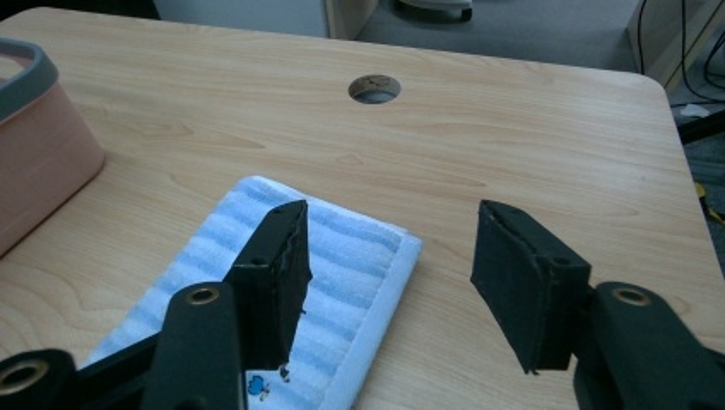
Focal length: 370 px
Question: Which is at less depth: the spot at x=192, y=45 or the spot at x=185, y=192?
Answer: the spot at x=185, y=192

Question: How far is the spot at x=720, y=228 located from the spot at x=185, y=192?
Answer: 127.0 centimetres

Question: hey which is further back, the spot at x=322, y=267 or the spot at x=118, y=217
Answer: the spot at x=118, y=217

